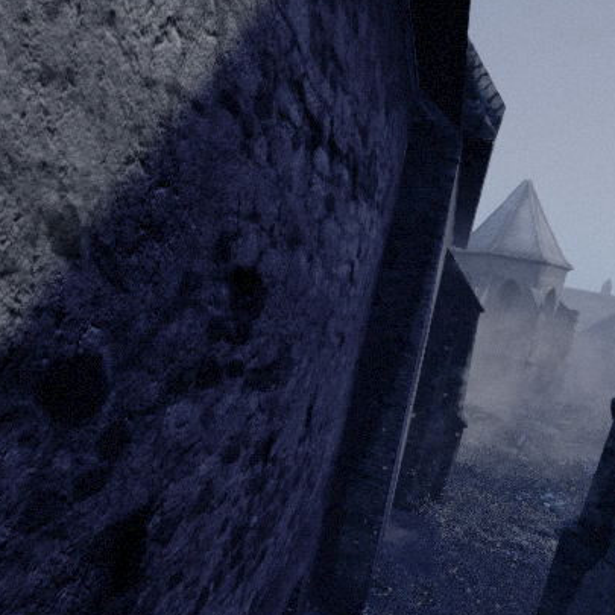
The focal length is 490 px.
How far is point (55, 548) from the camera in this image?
1.28 meters

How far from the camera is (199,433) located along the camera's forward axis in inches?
77.5

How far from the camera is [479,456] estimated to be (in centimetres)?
1457

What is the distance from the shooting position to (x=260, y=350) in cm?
246

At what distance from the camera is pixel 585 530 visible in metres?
5.59

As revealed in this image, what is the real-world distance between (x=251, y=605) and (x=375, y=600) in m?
4.45

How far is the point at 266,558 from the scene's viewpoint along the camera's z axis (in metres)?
3.36

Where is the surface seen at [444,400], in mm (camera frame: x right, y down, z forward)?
(3006, 2044, 10194)

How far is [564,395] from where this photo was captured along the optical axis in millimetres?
29901

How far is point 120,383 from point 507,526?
415 inches

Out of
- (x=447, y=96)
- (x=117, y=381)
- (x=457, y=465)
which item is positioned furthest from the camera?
(x=457, y=465)

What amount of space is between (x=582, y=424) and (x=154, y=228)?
22297 millimetres

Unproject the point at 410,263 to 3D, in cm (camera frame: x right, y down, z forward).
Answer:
(137, -55, 633)

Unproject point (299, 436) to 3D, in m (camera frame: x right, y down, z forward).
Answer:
(-0.05, 0.99, 3.61)

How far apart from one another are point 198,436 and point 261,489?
3.77ft

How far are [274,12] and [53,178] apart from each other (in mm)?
1259

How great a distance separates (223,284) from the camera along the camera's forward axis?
1.95 m

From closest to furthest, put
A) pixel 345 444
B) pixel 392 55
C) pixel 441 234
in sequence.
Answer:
pixel 392 55 < pixel 441 234 < pixel 345 444

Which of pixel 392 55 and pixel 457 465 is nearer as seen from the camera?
pixel 392 55

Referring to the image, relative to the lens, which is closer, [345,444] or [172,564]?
[172,564]

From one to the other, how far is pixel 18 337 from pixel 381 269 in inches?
221

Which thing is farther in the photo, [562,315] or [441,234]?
[562,315]

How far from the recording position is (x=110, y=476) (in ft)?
4.75
